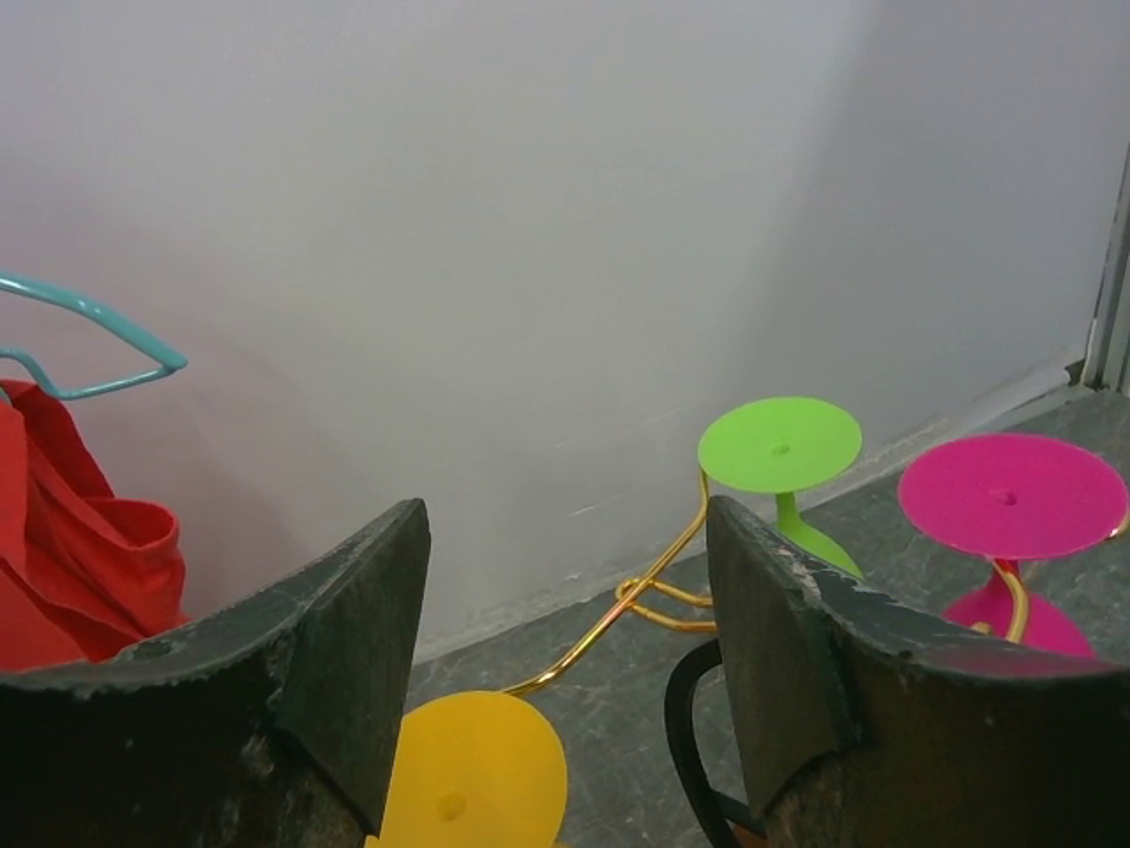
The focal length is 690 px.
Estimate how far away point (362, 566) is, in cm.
10.3
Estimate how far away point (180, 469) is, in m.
0.475
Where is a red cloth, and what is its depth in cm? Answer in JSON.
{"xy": [92, 566], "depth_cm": 33.9}
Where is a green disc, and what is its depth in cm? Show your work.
Pixel: (770, 446)
Endpoints: (700, 446), (860, 446)
Span in the image = 860 - 700 = 160 px
Real span ≈ 7.4 cm
Depth = focal length × real span / span in the image = 690 × 7.4 / 160 = 31.9 cm
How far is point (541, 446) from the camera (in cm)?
54.8
